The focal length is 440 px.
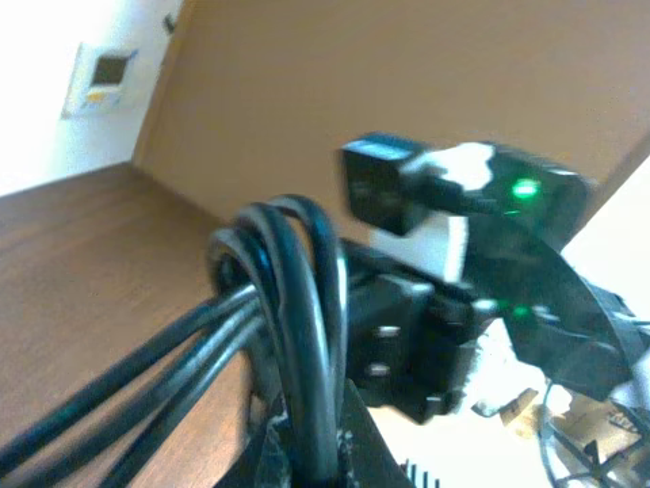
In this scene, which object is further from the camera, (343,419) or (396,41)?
(396,41)

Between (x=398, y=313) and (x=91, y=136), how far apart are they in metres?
0.80

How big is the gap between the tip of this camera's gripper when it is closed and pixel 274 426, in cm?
2.6

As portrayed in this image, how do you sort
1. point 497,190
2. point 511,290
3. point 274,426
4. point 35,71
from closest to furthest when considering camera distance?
1. point 274,426
2. point 497,190
3. point 511,290
4. point 35,71

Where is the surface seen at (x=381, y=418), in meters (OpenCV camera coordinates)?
(0.091, 0.281, 0.707)

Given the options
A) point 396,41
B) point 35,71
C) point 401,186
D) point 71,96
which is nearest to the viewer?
point 401,186

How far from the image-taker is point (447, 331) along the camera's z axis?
0.703 feet

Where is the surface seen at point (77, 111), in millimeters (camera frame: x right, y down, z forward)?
(-413, -221, 732)

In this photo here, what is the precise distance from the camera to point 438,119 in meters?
0.82

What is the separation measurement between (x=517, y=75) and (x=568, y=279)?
2.050 feet

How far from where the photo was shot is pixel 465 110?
809 millimetres

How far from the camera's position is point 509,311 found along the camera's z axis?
28.1 cm

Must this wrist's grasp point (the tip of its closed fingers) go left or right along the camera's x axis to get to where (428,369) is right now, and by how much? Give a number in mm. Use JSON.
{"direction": "right", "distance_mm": 52}

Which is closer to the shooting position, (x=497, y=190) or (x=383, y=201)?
(x=383, y=201)

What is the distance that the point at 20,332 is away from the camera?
1.708 feet

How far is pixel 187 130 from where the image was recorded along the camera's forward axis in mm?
940

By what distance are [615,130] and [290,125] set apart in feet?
1.96

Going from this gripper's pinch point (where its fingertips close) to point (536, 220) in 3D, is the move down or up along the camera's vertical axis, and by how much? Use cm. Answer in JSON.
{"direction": "up", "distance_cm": 4.8}

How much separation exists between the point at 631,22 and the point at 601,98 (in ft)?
0.39

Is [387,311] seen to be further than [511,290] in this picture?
No

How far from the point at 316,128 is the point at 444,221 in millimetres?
703

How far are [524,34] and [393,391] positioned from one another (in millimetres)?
747

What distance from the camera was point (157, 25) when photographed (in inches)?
31.83

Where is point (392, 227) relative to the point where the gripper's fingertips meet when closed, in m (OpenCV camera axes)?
(0.034, -0.042, 0.124)

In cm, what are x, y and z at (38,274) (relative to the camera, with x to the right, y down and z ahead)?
(-39.5, 4.2, 60.4)

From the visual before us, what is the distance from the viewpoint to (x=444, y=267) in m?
0.22

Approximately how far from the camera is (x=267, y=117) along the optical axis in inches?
35.14
